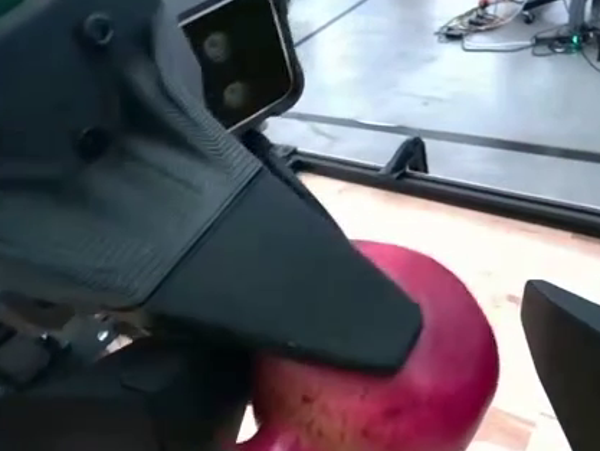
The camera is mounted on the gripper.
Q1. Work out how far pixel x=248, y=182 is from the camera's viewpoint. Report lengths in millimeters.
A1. ~75 millimeters

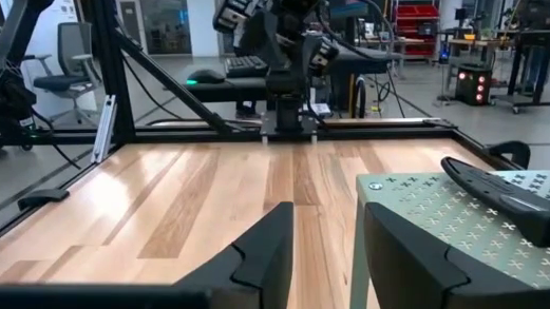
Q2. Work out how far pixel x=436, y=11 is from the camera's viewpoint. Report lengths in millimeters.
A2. ~4524 millimeters

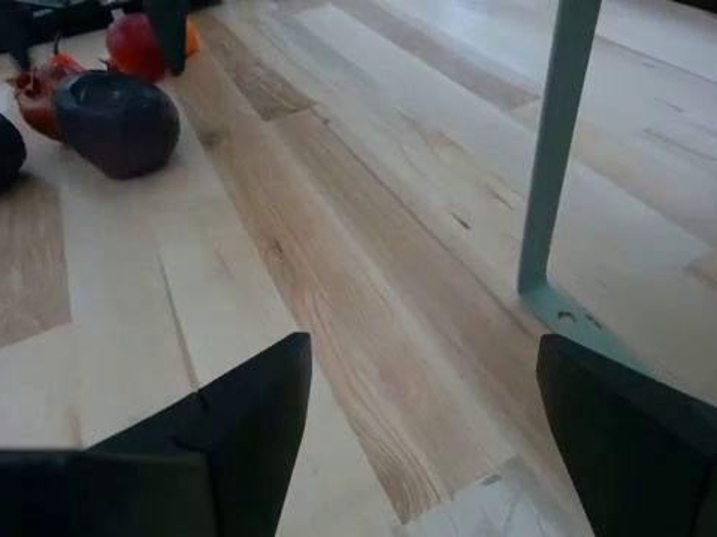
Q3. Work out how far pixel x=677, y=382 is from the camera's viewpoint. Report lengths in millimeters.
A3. ~164 millimeters

